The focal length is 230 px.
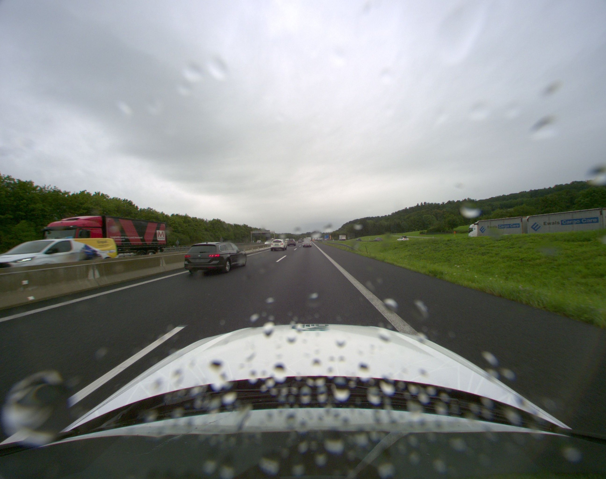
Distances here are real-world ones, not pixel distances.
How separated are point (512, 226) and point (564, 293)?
39283 millimetres

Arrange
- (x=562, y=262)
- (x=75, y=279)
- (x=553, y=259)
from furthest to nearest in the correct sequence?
(x=553, y=259) → (x=562, y=262) → (x=75, y=279)

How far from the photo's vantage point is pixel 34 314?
4847 mm

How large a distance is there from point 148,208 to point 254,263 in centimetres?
6868

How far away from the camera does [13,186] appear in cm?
3838

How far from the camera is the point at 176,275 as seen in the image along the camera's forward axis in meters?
10.3

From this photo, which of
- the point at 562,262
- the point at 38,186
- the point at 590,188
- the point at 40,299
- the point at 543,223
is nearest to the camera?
the point at 40,299

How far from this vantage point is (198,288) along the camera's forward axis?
7432mm

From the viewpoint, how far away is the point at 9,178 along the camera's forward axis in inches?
1494

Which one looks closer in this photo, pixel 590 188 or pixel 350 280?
pixel 350 280

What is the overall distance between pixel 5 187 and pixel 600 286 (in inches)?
2600

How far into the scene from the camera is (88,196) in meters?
50.7

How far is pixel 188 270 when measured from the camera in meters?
9.18

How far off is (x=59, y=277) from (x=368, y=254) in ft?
61.5

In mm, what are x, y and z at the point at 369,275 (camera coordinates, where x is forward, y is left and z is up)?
(9526, -2617, -1530)

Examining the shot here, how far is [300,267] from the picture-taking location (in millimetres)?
12668

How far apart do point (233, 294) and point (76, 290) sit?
4.93m

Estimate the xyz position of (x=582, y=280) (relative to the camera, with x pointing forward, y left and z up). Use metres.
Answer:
(7.14, -8.65, -1.30)

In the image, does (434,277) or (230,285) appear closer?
(230,285)

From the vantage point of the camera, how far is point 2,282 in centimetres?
537

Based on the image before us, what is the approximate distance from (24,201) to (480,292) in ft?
207

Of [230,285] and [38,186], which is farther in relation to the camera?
[38,186]

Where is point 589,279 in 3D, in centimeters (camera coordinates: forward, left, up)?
(704, -877, -127)
